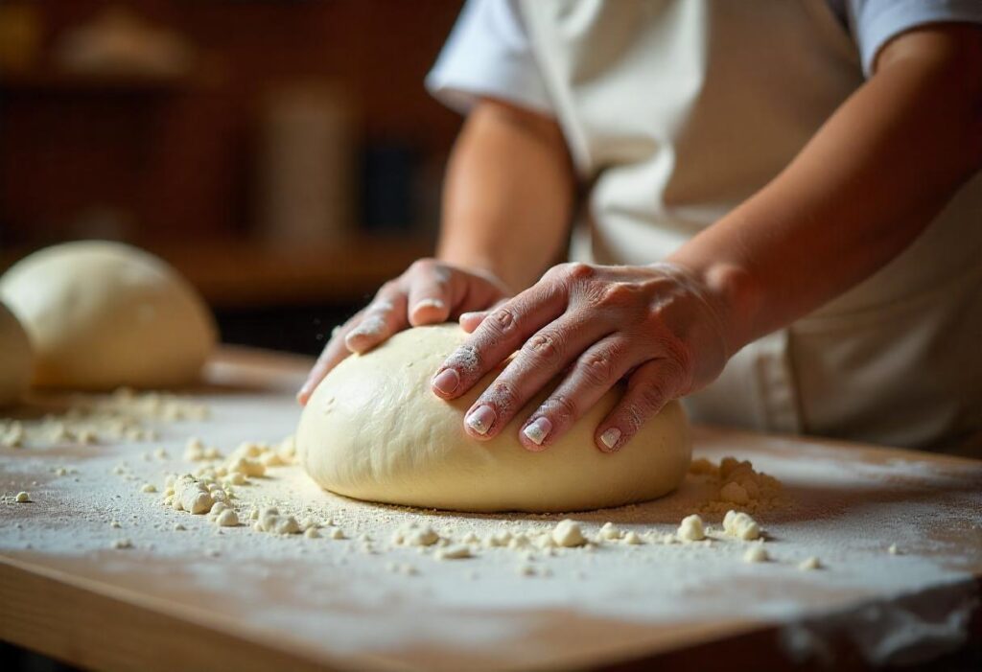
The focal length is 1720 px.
- camera range to point (x=106, y=288) (centimetres): 155.1
- depth reading for the kneaded dough at (x=453, y=466) (centimetres): 105.0
- distance the kneaded dough at (x=453, y=466) to point (x=106, y=288) (centimetres): 60.9
- closer: point (x=595, y=106) or point (x=444, y=405): point (x=444, y=405)
- point (x=499, y=486) depth (from camera) (centimetres): 105.1
